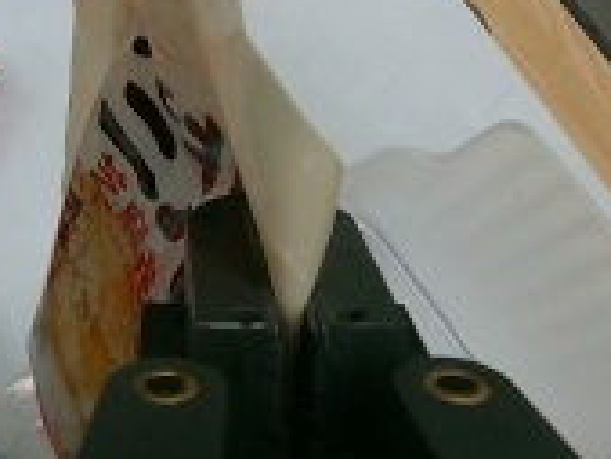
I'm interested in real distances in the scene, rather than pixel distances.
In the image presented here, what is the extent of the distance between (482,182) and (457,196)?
0.013 m

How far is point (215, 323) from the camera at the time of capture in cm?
7.8

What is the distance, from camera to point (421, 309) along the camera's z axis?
0.341 meters

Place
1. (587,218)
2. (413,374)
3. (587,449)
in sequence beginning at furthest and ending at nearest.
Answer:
(587,449), (587,218), (413,374)

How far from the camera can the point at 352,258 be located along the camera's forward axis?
0.093 m

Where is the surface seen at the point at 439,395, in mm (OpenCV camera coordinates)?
(11, 15, 72)

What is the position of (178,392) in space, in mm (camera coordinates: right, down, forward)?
(-12, 15, 71)

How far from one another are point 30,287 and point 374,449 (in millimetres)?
227

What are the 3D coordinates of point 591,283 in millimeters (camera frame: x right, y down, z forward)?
(101, 19, 300)

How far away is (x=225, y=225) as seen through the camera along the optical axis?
9.7 cm

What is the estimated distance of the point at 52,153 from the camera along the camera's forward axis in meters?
0.304

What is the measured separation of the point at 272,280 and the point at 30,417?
20.9 centimetres

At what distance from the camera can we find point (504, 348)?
333 mm

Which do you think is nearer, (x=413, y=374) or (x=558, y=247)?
(x=413, y=374)

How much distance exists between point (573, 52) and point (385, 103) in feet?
0.515

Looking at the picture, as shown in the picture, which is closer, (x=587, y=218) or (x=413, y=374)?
(x=413, y=374)

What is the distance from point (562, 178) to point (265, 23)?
159mm

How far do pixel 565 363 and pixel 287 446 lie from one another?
0.257m

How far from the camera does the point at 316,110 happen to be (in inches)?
14.31

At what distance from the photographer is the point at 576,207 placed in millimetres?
289

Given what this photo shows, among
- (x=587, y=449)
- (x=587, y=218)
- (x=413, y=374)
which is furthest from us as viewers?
(x=587, y=449)

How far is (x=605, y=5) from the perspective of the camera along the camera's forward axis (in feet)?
4.865
